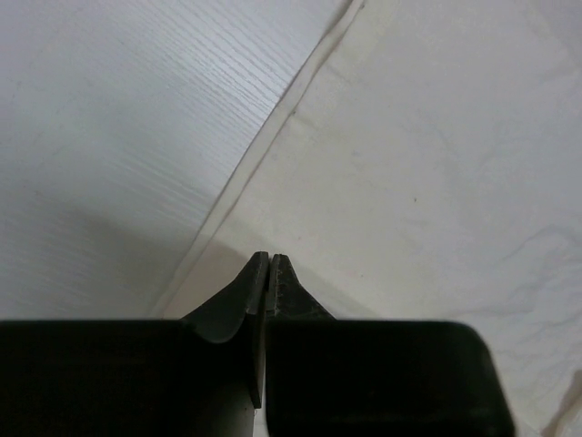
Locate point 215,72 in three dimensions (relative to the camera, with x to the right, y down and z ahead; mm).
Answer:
(-35, -78, 185)

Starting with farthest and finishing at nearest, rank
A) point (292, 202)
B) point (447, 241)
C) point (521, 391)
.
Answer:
point (521, 391)
point (447, 241)
point (292, 202)

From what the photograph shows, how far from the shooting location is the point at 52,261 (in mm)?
181

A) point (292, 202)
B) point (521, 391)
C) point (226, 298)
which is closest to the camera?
point (226, 298)

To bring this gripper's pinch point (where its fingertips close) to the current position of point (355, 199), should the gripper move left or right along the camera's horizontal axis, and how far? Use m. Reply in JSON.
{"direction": "right", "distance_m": 0.051}

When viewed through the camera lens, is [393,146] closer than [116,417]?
No

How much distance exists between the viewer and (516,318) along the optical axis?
309 mm

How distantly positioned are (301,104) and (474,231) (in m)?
0.17

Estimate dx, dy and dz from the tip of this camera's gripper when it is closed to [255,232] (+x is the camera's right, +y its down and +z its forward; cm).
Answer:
(-1.1, -1.0, 6.3)

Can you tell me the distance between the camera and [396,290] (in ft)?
0.84

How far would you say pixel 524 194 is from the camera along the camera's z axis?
27.8 centimetres

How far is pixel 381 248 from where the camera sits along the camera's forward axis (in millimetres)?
245

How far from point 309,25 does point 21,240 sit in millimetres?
187

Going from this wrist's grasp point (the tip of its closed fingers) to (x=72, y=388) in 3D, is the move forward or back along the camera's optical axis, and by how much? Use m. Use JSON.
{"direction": "back", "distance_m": 0.119}

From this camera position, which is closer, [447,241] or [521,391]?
[447,241]

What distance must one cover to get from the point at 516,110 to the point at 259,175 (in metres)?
0.20

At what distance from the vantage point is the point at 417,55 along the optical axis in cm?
22.0

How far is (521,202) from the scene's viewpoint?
0.28 m

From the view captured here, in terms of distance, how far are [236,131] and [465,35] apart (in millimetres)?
163

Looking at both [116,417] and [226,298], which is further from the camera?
[226,298]

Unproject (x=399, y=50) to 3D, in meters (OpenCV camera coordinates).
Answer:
(0.070, -0.104, 0.216)

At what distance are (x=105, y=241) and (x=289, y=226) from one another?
10.3cm

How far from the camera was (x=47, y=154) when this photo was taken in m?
0.17

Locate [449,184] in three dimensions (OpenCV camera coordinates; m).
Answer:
(0.117, -0.027, 0.251)

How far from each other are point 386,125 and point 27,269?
217mm

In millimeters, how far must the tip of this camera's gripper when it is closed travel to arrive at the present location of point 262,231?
66

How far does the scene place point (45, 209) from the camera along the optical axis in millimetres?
175
